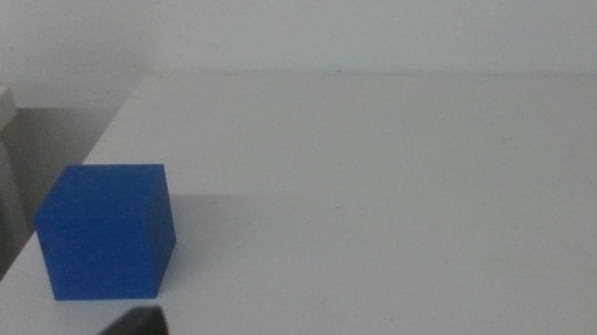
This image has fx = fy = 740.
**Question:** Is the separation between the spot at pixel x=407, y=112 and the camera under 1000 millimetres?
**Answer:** yes

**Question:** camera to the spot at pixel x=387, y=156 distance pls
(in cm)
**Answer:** Its depth is about 51.7 centimetres.

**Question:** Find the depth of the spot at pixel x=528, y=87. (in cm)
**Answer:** It's 60.2 centimetres away.

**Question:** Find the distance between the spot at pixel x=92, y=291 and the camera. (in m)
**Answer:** Depth: 0.399 metres.

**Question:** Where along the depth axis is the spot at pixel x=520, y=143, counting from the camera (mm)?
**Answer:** Close to 520 millimetres.

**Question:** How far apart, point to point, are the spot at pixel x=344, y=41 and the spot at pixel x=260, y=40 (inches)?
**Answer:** They're about 2.8 inches apart.

